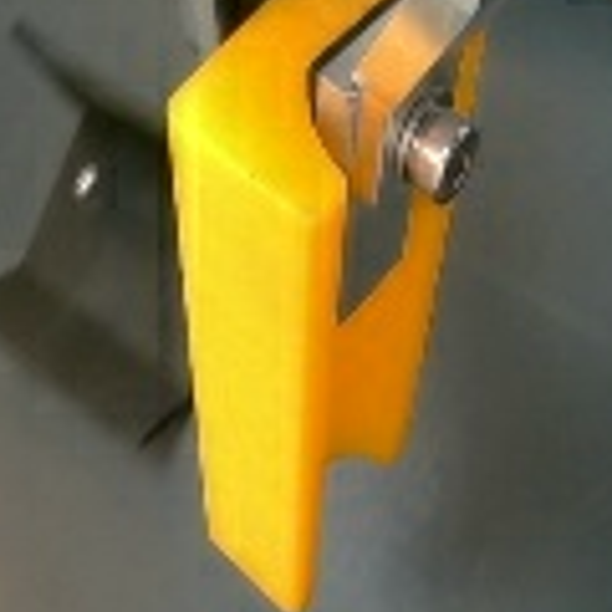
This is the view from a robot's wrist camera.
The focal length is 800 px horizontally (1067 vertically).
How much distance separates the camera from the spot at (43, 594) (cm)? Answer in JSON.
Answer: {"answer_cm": 39.1}
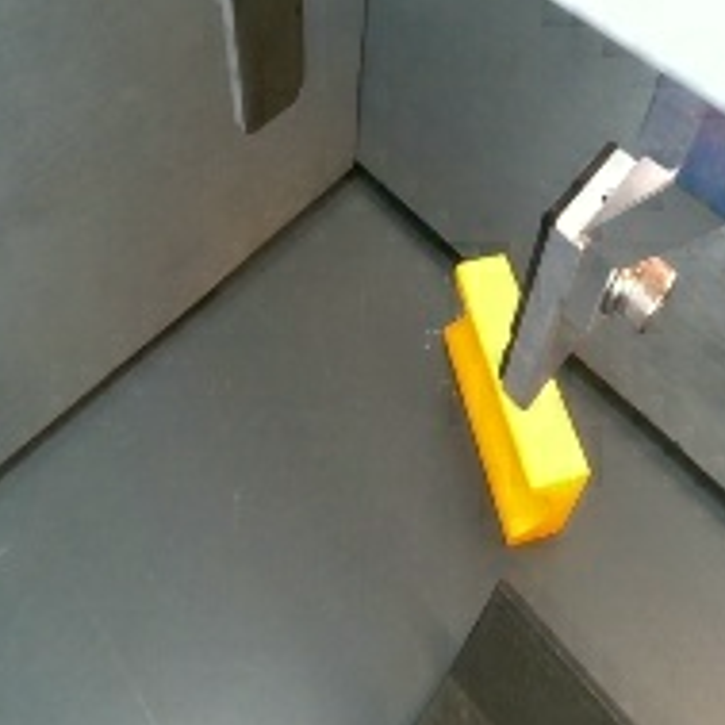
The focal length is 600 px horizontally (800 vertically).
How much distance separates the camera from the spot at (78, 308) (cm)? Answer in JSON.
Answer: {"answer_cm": 31.4}
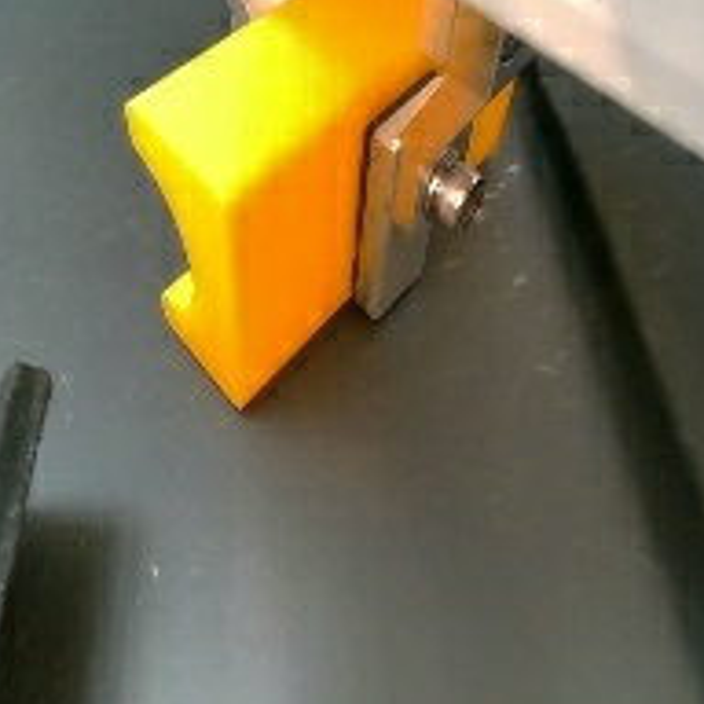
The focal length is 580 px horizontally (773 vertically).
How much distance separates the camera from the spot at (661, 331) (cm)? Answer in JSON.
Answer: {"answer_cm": 13.1}
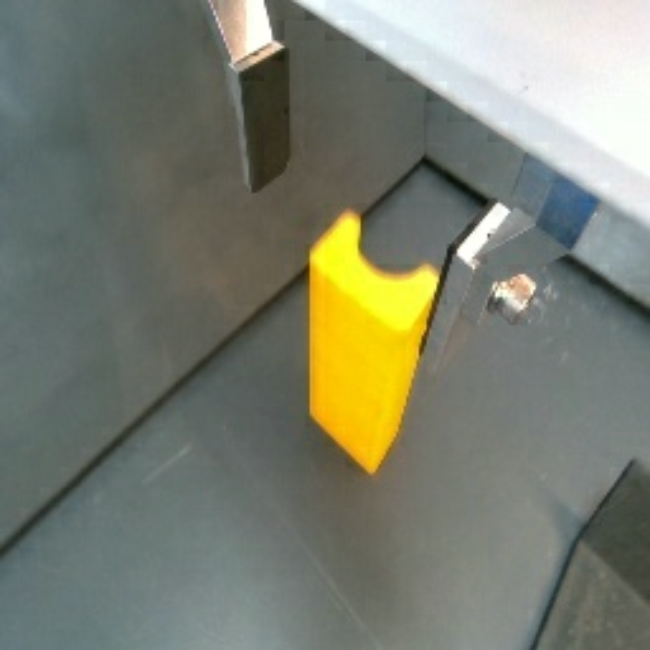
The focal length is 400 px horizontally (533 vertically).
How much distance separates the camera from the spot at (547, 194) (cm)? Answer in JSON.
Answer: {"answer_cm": 9.0}
